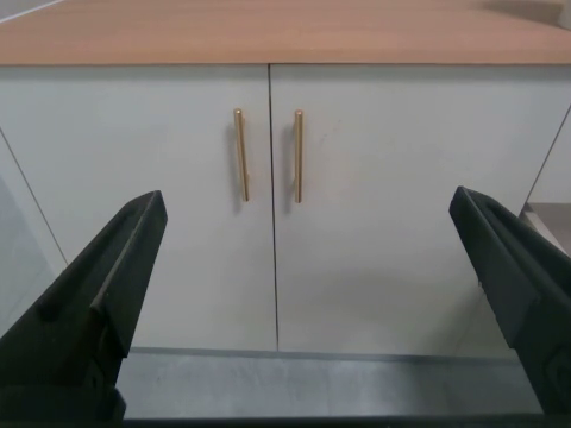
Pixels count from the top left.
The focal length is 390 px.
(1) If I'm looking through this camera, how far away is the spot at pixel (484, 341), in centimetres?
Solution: 81.8 centimetres.
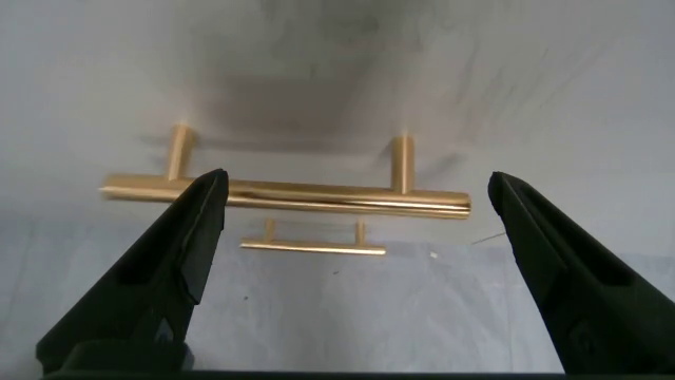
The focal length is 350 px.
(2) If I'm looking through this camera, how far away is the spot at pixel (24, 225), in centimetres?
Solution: 54.9 centimetres.
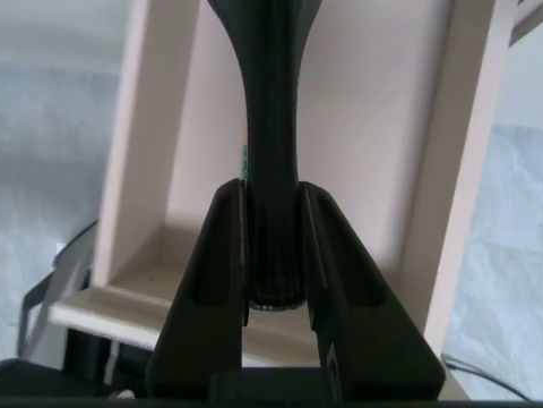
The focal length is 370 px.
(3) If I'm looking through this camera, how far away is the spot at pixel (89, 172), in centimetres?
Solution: 90.5 centimetres.
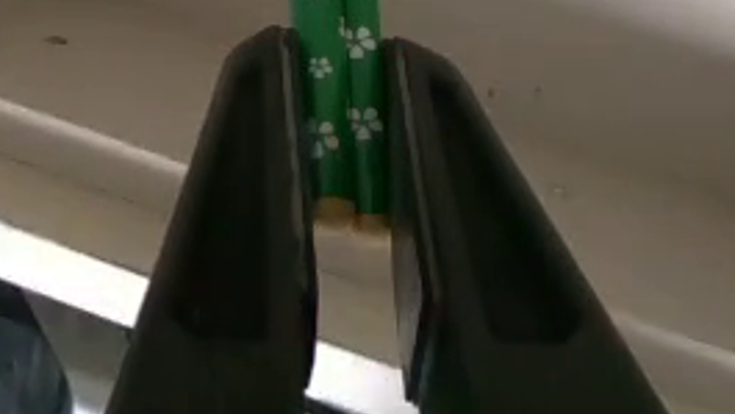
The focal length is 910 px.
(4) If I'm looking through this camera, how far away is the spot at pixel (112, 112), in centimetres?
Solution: 28.1 centimetres.
